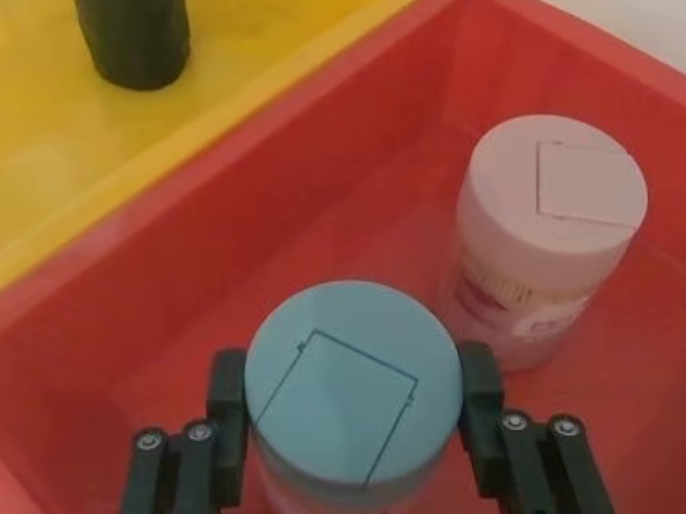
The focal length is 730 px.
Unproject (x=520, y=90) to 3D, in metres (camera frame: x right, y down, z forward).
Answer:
(0.070, -0.066, 0.284)

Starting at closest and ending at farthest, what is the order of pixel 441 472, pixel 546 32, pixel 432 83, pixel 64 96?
pixel 441 472, pixel 546 32, pixel 432 83, pixel 64 96

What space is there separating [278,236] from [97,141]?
3.78 inches

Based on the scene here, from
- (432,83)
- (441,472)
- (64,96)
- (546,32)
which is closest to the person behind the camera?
(441,472)

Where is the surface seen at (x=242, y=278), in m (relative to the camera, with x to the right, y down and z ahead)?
(-0.037, 0.008, 0.267)

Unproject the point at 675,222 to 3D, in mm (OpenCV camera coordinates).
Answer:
(125, -13, 274)

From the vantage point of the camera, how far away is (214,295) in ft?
0.847

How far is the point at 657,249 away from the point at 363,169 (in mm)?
120

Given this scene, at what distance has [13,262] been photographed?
0.192 metres

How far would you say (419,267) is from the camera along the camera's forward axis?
28.1 cm

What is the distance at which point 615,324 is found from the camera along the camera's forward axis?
0.892ft

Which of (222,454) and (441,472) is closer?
(222,454)

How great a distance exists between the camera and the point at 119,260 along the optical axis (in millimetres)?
203

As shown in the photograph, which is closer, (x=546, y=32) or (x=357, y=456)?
(x=357, y=456)

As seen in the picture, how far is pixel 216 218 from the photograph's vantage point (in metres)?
0.229

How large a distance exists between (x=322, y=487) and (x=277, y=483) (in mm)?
15

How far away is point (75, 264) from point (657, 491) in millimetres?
194

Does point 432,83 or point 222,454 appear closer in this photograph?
point 222,454

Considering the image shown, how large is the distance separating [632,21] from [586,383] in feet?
0.578

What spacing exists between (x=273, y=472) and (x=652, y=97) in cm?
18.0

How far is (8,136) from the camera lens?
302 mm

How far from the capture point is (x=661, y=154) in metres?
0.260

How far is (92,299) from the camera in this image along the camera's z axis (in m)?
0.203
